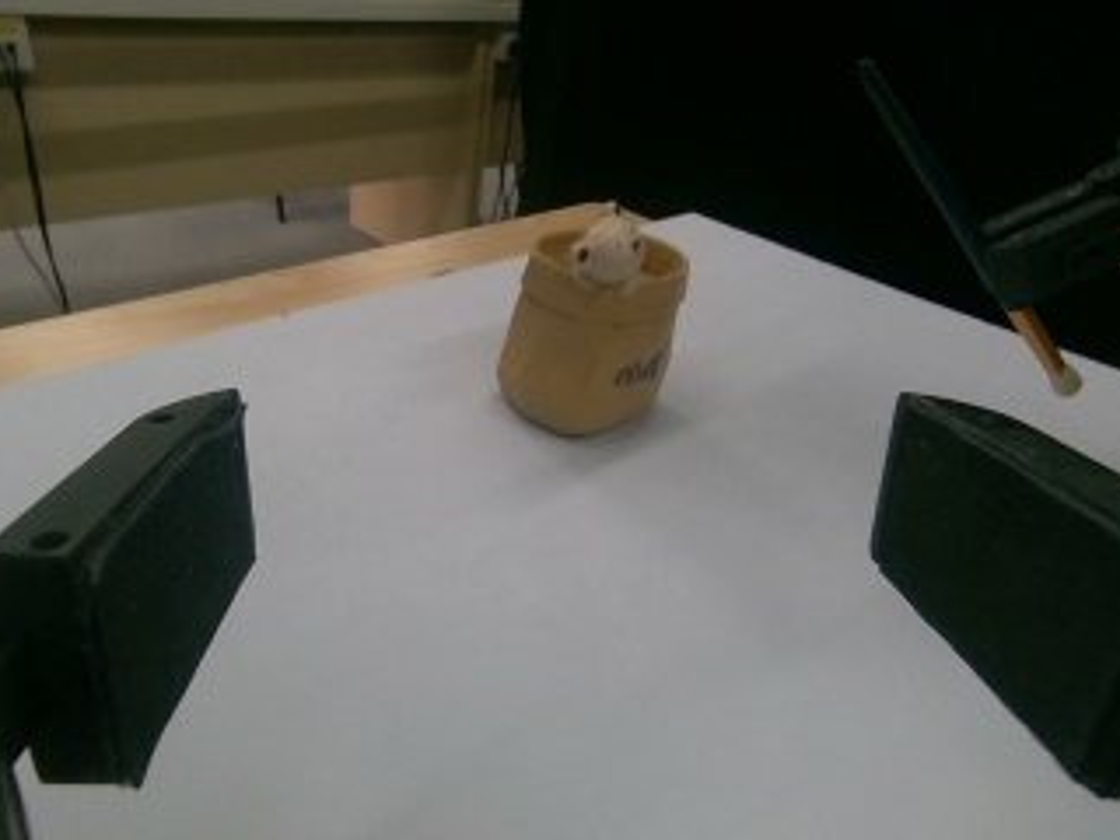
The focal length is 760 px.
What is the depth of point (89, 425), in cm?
33.0
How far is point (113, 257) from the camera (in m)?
2.14
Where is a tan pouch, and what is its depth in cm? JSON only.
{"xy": [586, 351], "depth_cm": 33.2}
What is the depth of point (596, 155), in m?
1.43
